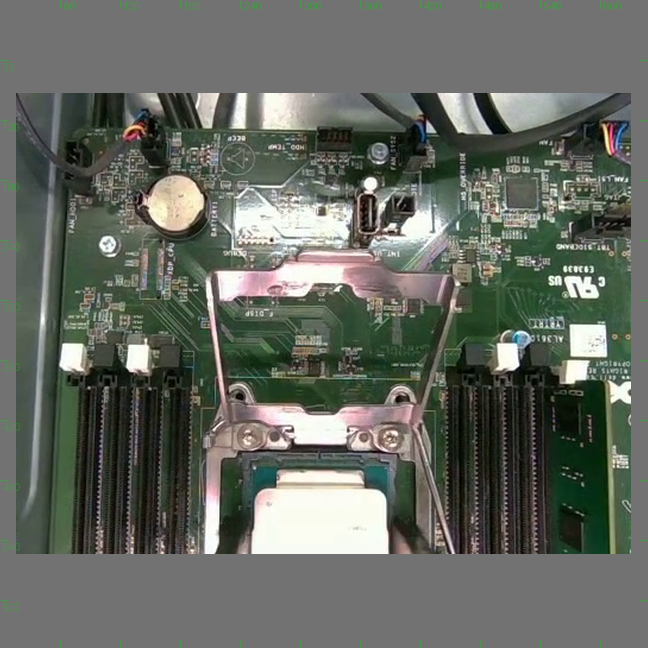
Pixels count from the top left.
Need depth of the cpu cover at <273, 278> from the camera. 4.5 inches.
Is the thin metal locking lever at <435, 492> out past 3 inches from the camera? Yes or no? Yes.
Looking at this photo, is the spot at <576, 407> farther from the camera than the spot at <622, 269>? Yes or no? No.
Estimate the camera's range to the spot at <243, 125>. 7.4 inches.
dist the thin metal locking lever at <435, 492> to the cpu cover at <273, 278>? 3.4 inches.
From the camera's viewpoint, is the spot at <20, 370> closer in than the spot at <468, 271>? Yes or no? Yes.
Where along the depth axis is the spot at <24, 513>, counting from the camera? 5.5 inches.
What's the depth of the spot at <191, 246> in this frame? 6.5 inches.
